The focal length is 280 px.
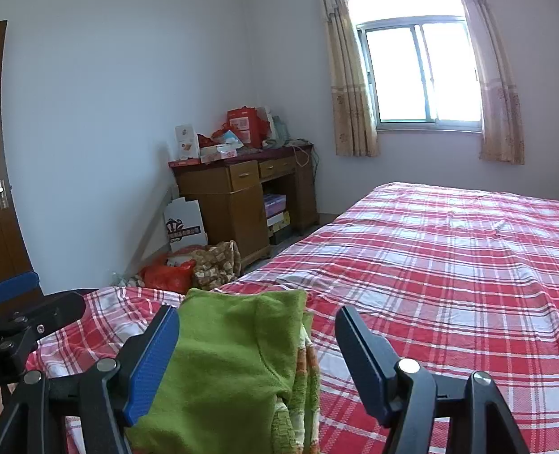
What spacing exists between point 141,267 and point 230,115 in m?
1.445

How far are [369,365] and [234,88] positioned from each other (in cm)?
260.2

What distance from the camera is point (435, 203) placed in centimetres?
96.6

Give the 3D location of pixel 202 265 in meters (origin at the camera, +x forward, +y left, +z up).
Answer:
(1.597, 0.462, -0.230)

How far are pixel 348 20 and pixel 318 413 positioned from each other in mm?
2518

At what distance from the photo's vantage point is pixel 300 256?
0.644 meters

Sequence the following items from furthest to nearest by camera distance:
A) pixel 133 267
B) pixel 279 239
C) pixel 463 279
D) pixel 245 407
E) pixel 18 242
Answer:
1. pixel 279 239
2. pixel 133 267
3. pixel 18 242
4. pixel 463 279
5. pixel 245 407

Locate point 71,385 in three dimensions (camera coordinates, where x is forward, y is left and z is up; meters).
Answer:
(0.060, 0.068, -0.053)

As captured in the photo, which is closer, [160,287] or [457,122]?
[160,287]

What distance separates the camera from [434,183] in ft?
6.367

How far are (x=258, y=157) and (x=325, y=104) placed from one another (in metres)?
0.919

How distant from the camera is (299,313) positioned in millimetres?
326

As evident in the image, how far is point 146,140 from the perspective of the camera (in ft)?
5.516

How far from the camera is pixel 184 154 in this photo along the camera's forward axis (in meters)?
1.810

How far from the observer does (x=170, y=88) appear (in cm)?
176.4

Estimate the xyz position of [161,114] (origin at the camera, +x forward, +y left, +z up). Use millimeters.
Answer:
(1741, 835, 826)

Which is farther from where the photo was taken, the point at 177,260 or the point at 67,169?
the point at 177,260

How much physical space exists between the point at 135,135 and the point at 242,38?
5.145 feet

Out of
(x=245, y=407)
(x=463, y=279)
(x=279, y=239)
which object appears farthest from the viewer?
(x=279, y=239)

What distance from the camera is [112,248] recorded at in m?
1.542

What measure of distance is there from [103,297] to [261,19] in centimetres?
289.3

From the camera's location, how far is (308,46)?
2129 millimetres

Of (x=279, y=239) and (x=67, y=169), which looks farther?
(x=279, y=239)
